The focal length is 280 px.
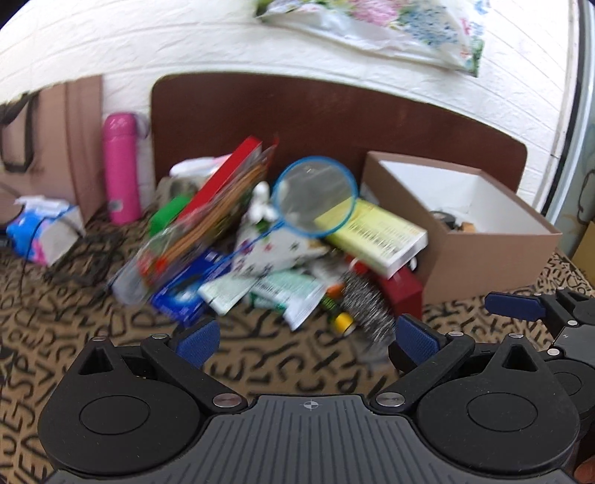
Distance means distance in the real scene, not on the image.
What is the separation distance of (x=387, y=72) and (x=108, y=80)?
0.533 metres

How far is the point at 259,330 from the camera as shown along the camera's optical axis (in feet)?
0.936

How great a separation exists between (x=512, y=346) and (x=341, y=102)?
475 mm

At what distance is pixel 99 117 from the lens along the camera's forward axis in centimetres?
36.1

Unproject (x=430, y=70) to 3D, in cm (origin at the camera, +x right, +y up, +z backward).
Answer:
(25.4, 37.7, -44.3)

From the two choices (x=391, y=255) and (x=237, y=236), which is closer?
(x=391, y=255)

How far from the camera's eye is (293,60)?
1.321ft

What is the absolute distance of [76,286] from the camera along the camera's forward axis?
0.277 metres

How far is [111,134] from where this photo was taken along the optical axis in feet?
1.160

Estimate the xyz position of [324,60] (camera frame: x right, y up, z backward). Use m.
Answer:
(0.029, 0.346, -0.411)

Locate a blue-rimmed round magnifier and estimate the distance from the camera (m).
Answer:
(315, 197), 0.341 m

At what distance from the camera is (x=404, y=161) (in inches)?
19.78

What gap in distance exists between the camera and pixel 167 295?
28.1 cm

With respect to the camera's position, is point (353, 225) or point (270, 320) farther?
point (353, 225)

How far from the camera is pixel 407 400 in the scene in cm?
5.7

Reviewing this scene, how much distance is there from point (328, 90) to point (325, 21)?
5.32 inches

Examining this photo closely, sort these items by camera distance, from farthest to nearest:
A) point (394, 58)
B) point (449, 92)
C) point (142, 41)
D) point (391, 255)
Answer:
point (449, 92) → point (394, 58) → point (142, 41) → point (391, 255)

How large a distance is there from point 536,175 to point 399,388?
0.968m
